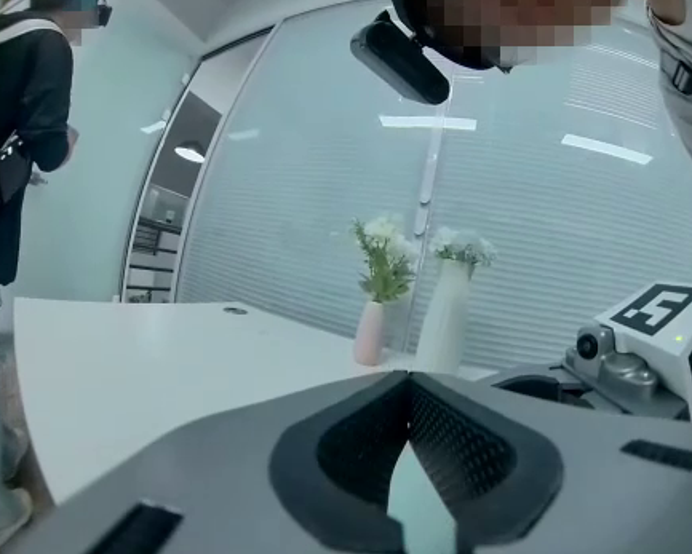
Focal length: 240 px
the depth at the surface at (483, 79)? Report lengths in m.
0.596 m
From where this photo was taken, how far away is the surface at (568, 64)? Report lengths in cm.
44.8 cm
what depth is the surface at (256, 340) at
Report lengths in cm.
51.7 cm
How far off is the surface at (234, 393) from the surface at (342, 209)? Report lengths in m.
0.618 m
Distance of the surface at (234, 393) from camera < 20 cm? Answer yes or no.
no
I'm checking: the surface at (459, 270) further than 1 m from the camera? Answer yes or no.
no
